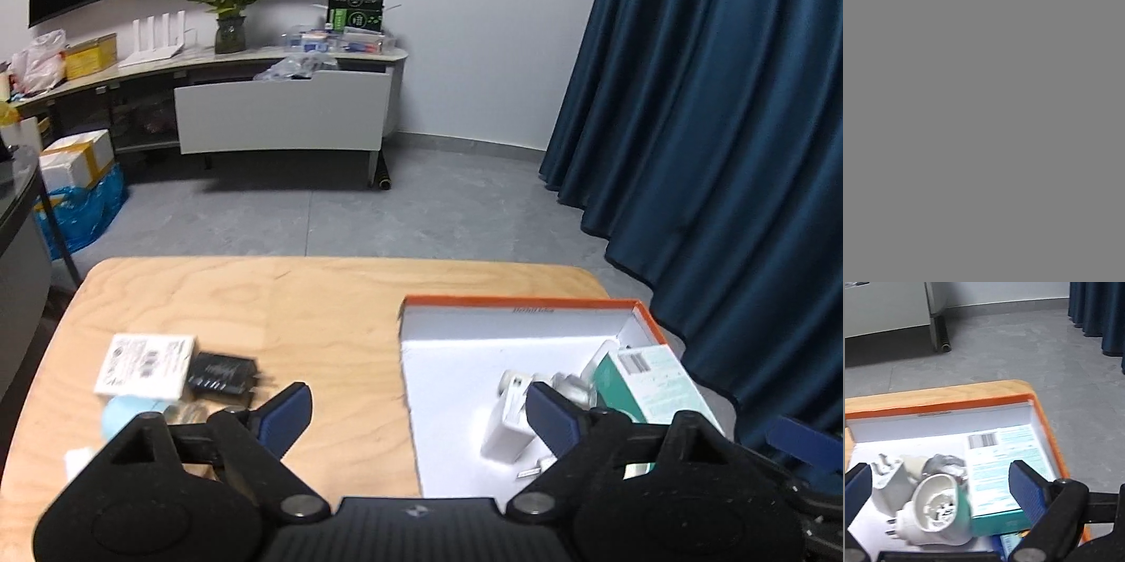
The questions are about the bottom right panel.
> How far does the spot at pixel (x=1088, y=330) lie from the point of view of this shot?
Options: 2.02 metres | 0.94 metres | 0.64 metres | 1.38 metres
1.38 metres
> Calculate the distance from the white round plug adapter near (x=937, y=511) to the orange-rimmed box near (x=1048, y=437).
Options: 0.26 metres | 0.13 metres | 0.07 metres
0.13 metres
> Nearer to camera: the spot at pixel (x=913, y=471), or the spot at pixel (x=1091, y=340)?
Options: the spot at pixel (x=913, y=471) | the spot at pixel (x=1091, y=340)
the spot at pixel (x=913, y=471)
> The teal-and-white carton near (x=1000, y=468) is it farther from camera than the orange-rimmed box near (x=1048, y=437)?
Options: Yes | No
No
